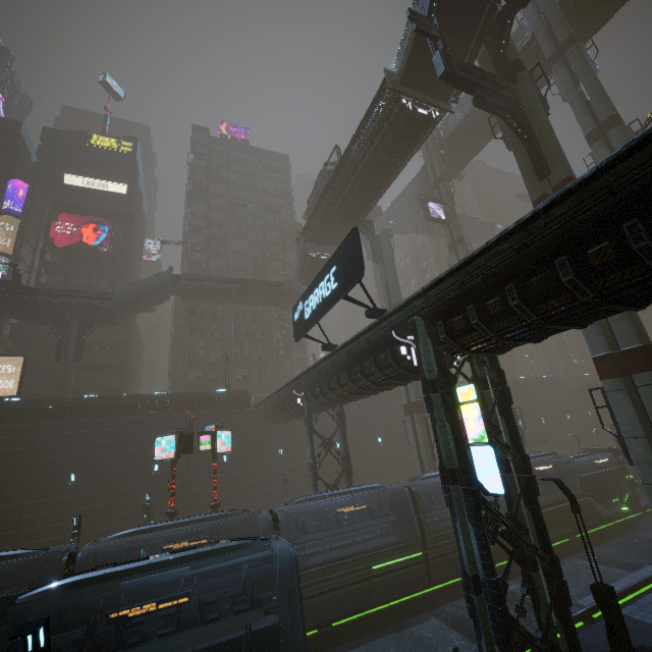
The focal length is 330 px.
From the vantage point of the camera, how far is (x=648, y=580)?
1647cm

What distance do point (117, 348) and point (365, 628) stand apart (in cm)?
3951

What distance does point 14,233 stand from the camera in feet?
149

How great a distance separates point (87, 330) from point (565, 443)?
67.1 metres

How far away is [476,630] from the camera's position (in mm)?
9672

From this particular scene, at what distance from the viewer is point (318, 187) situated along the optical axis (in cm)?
3297

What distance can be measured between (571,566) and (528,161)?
24.7 m

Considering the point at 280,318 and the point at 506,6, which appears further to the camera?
the point at 280,318

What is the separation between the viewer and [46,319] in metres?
33.3

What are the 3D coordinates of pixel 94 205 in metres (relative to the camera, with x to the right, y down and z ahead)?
(-33.75, -17.58, 47.47)

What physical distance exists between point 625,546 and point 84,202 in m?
69.1

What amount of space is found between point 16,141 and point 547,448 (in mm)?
88133

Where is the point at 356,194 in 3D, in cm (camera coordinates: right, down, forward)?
(266, -1169, 2888)

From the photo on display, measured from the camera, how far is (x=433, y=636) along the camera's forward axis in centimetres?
1503

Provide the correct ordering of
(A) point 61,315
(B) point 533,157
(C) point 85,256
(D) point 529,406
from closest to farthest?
(B) point 533,157, (A) point 61,315, (C) point 85,256, (D) point 529,406

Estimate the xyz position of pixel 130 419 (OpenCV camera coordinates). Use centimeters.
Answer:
(-1796, 858, 3002)

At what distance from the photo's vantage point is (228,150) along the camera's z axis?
59719 mm

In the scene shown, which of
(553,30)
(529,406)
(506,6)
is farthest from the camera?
(529,406)

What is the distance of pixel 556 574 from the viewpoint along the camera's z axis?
396 inches

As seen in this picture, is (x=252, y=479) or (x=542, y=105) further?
(x=252, y=479)

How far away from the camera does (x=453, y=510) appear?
34.7 ft

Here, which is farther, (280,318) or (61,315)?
(280,318)

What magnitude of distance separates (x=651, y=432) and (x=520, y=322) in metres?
10.9
